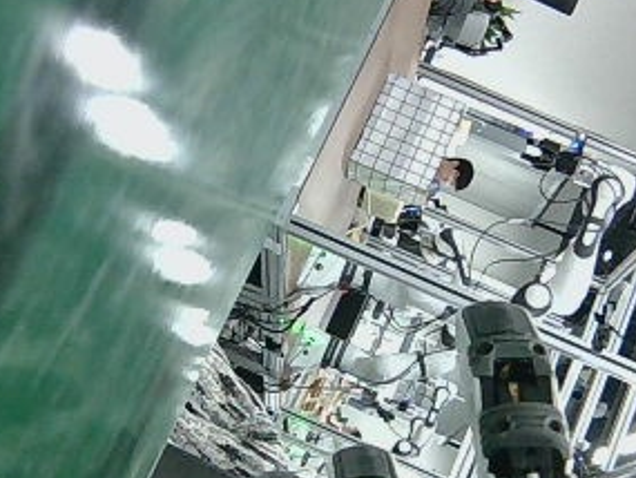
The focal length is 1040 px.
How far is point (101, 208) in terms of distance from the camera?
13.2cm

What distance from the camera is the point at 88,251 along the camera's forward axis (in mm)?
134

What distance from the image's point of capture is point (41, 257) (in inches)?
4.61

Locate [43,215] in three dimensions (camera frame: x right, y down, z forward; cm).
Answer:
(-3.0, -0.2, 11.2)

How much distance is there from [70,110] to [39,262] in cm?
2.0

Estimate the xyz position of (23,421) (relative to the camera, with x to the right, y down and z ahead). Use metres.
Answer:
(-0.040, 0.024, 0.137)

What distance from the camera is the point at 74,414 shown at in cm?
18.1

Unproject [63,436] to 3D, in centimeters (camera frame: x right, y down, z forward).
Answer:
(-4.5, 3.5, 18.0)

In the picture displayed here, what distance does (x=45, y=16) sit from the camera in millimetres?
92

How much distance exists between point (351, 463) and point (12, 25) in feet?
0.573

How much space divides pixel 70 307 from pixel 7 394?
0.053ft

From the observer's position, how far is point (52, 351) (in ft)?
0.451

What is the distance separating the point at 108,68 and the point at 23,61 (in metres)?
0.021

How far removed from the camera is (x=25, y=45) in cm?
9.0

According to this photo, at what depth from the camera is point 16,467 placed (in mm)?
146

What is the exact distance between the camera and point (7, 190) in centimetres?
10.0
